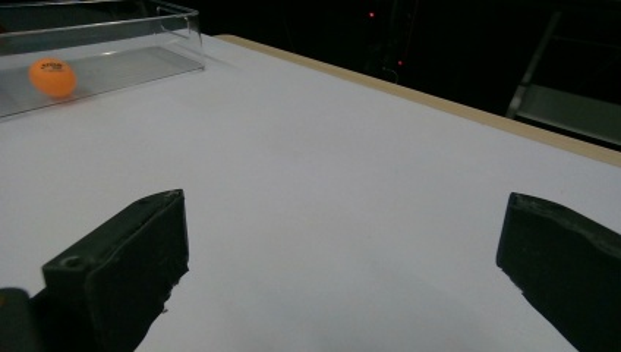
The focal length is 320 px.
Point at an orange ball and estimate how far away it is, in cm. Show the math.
Pixel: (50, 72)
Edge pixels: (52, 57), (52, 97)
Size in the image = 97 − 57 = 40 px
Real size ≈ 4.4 cm
Distance from the camera = focal length × real size ÷ size in the image = 320 × 4.4 ÷ 40 = 35.2 cm
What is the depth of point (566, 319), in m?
0.07
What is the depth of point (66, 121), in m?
0.33
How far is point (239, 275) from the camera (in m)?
0.19
